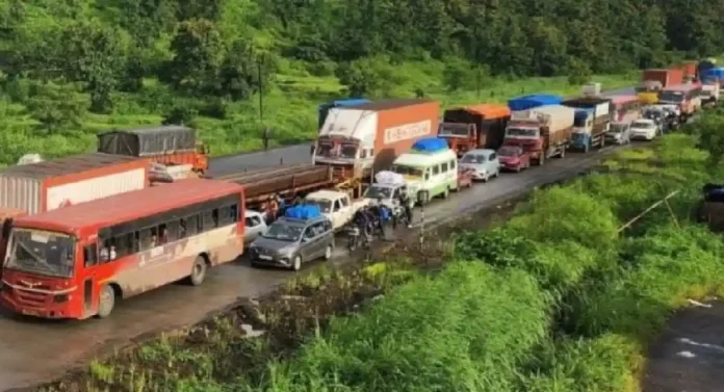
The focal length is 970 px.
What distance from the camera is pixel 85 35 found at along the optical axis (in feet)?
168

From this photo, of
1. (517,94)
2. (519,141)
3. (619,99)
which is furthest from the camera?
(517,94)

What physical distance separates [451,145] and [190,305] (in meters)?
21.0

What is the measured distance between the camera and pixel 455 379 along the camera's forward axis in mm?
12641

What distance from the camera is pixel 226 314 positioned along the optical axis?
18.9 m

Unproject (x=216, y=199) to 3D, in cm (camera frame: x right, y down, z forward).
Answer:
(-327, 7, 2178)

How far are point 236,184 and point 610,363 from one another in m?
11.3

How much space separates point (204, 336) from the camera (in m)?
17.3

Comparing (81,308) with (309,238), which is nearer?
(81,308)

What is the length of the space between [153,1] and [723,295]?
56196mm

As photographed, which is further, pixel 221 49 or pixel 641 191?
pixel 221 49

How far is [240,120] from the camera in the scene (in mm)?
50750

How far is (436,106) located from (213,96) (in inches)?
805

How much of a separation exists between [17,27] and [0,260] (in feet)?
144

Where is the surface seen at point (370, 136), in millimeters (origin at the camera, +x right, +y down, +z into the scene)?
(299, -2002, 32625)

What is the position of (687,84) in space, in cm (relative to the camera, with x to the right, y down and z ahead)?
(2164, -741, 6431)

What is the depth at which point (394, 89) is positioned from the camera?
213 feet

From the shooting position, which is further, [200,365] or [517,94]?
[517,94]

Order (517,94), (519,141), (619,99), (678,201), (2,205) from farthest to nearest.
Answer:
(517,94)
(619,99)
(519,141)
(678,201)
(2,205)

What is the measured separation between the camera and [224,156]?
1678 inches

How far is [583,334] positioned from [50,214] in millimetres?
10100

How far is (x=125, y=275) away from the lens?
18.8 meters

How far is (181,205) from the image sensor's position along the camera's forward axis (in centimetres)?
2044
